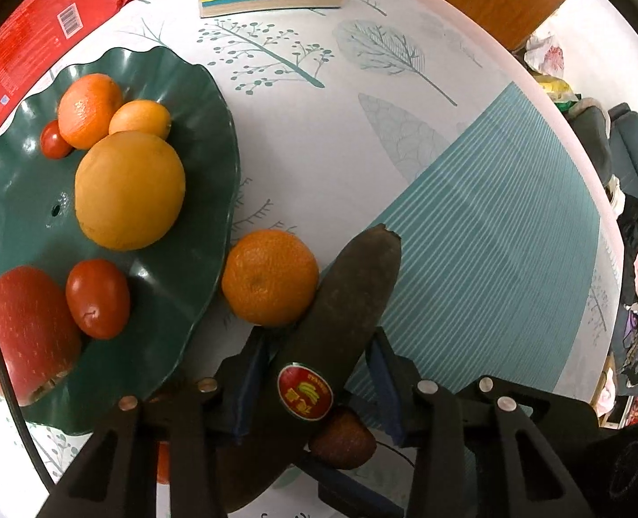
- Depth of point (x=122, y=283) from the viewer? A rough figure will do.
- about 98 mm
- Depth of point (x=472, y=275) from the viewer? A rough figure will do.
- about 156 mm
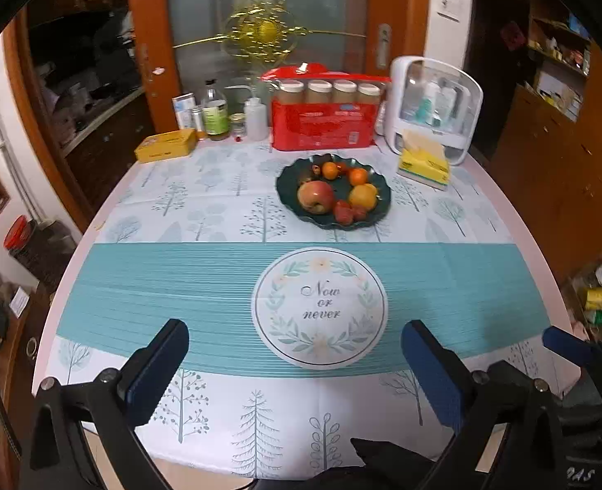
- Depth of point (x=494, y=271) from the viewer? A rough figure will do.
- about 399 mm
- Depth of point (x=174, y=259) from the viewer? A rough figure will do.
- about 409 mm
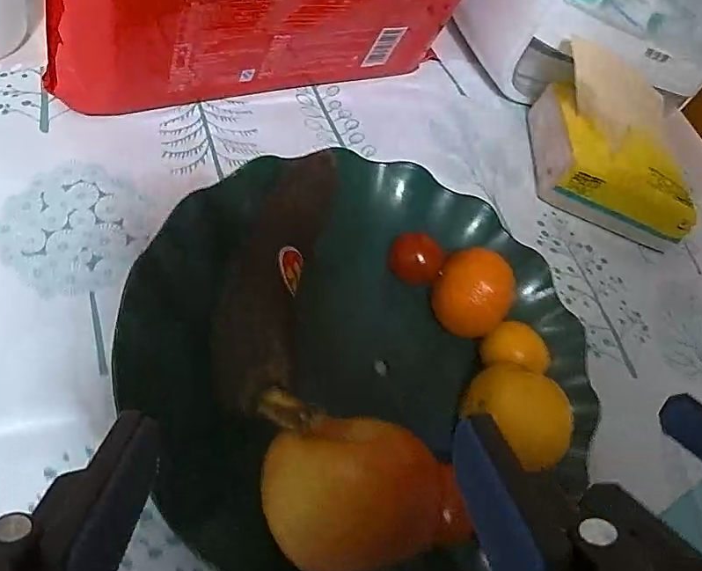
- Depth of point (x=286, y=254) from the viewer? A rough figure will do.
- about 240 mm
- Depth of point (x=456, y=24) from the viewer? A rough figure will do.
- about 445 mm
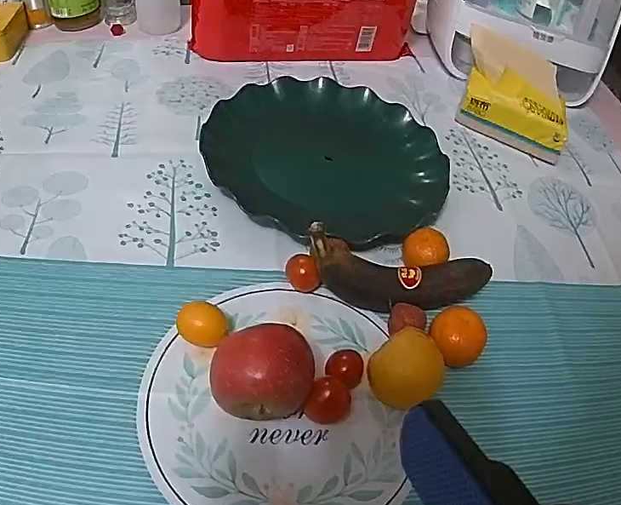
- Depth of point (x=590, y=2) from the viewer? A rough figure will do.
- about 567 mm
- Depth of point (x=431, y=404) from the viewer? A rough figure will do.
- about 111 mm
